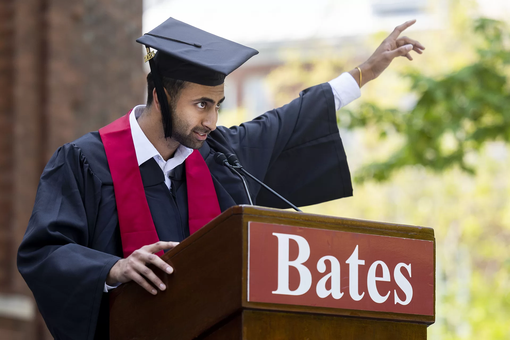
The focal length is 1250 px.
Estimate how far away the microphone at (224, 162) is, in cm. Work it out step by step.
Opposite edges: (214, 155), (252, 203)
Actual span parallel to the image plane ≈ 24.5 cm
Span in the image = √((252 - 214)² + (203 - 155)²) = 61 px
Distance from the camera = focal length × actual span / span in the image = 1250 × 24.5 / 61 = 502.0 cm
